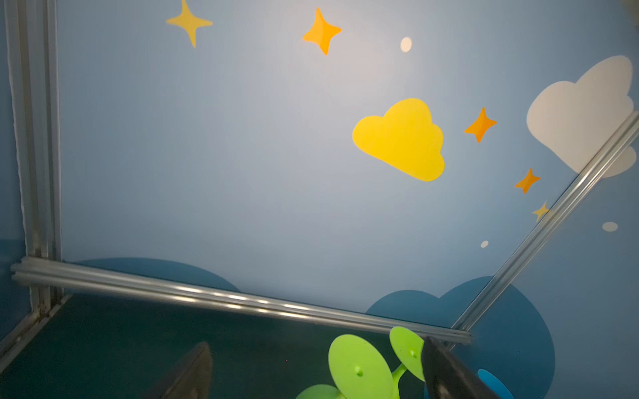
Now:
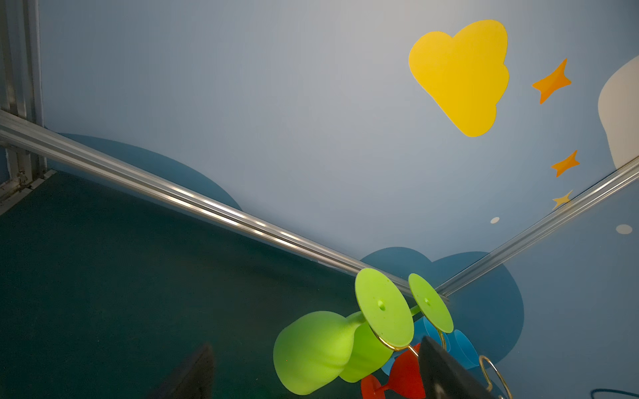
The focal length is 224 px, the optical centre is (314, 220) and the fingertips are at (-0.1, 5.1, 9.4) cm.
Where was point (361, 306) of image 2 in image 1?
[335, 378]
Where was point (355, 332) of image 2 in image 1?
out of view
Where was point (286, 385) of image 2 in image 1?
out of view
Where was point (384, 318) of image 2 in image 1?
[361, 384]
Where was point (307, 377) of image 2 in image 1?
out of view
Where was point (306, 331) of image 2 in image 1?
out of view
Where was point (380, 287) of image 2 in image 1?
[357, 351]
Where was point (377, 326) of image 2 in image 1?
[352, 395]
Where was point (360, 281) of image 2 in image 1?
[335, 350]
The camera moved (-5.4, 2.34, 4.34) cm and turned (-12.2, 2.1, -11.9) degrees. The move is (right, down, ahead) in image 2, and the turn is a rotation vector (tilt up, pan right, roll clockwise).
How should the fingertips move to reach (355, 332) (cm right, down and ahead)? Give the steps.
Same point in image 1: out of view, so can't triangulate
Depth ≈ 31.5 cm
Right of the camera ≈ 5.8 cm
Down from the camera ≈ 14.5 cm
From the fingertips = (right, down, depth) − fingertips = (5.8, 14.5, 31.5) − (-0.1, 5.1, 9.4) = (5.9, 9.4, 22.1) cm
Is that point where the fingertips would close? no
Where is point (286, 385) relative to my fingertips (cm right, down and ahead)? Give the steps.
Same point in image 1: out of view, so can't triangulate
Depth ≈ 25.3 cm
Right of the camera ≈ -3.2 cm
Down from the camera ≈ 17.2 cm
From the fingertips = (right, down, depth) − fingertips = (-3.2, 17.2, 25.3) − (-0.1, 5.1, 9.4) = (-3.1, 12.1, 15.9) cm
Is that point where the fingertips would close? no
